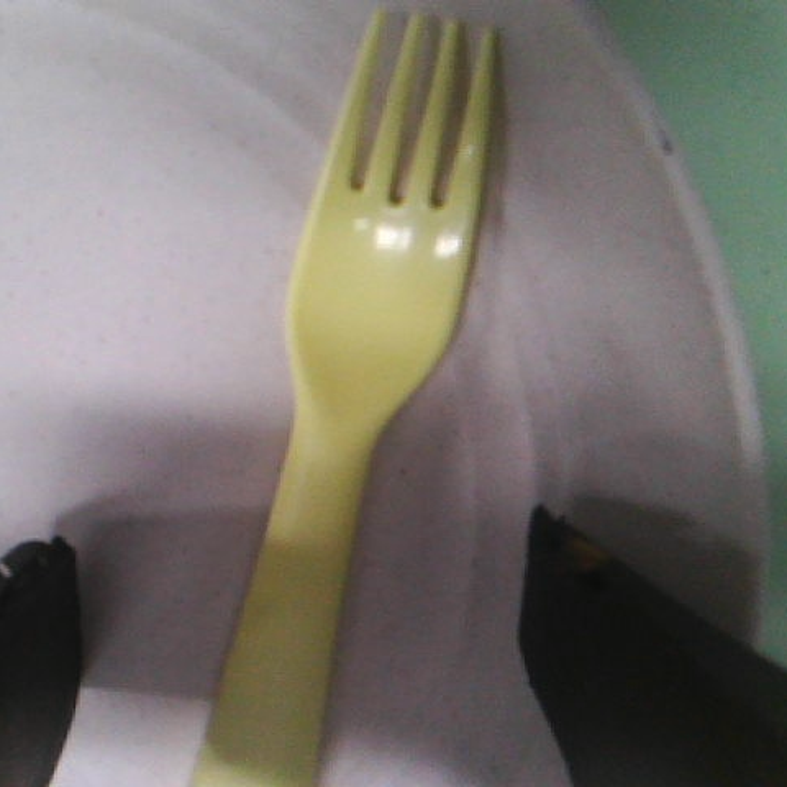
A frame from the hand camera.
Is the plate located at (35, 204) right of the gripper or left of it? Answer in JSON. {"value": "left"}
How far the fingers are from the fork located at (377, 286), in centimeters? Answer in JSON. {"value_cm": 4.6}
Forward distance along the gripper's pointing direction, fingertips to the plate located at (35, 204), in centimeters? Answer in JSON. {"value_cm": 2.8}
